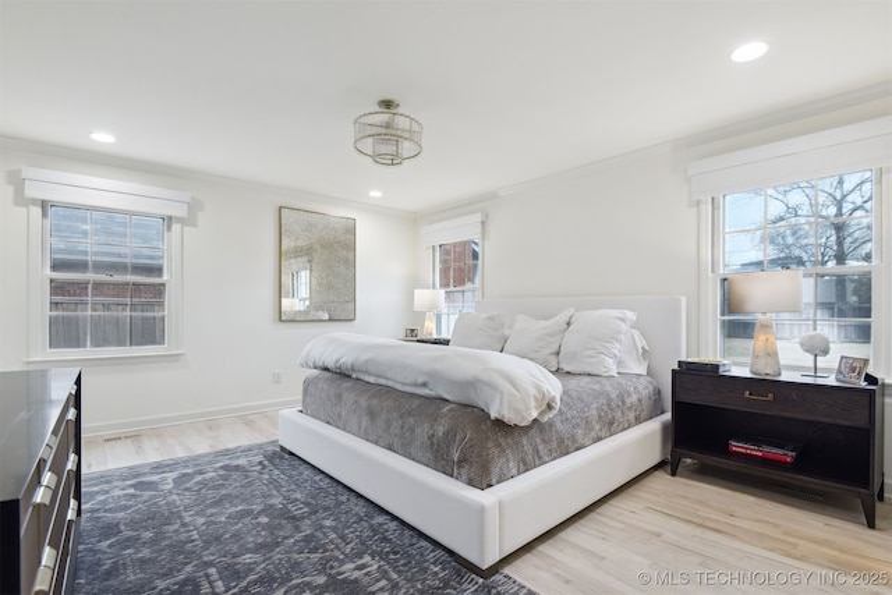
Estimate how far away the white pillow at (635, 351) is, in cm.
331.1
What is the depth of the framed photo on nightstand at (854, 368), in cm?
235.0
